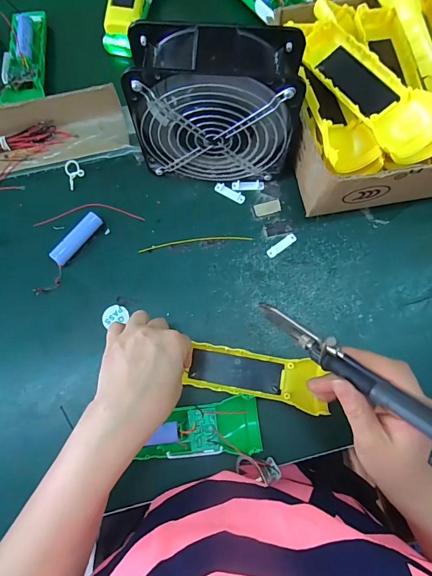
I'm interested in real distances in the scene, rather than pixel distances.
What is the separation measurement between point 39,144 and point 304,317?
36.8 centimetres

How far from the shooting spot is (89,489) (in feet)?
0.789

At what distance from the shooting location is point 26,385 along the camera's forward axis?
371 millimetres

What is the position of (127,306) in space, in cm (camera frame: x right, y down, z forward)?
(-9.4, 2.0, 38.6)

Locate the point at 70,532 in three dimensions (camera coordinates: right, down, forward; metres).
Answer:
(-0.095, 0.160, 0.236)

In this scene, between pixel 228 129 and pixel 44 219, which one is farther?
pixel 44 219

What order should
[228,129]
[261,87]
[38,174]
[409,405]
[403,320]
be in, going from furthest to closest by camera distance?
1. [38,174]
2. [403,320]
3. [228,129]
4. [261,87]
5. [409,405]

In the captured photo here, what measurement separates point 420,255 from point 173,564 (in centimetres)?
37.6

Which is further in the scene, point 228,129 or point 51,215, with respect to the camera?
point 51,215

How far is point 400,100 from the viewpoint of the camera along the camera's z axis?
1.016 feet

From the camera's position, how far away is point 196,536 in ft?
0.764

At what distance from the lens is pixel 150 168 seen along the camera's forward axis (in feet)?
1.348

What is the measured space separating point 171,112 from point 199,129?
3.1 cm

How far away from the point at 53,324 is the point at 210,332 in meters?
0.168

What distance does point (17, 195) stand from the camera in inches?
16.64

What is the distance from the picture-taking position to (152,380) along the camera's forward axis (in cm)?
26.9

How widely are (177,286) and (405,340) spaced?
24.9 cm

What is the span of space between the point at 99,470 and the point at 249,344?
18.5cm

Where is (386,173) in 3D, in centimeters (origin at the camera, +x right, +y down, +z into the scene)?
(15.5, -10.3, 32.7)

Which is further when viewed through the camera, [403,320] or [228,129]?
[403,320]

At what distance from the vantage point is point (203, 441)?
0.329m

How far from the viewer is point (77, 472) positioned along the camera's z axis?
0.241 meters

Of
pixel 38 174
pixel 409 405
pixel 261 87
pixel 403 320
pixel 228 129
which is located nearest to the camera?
pixel 409 405
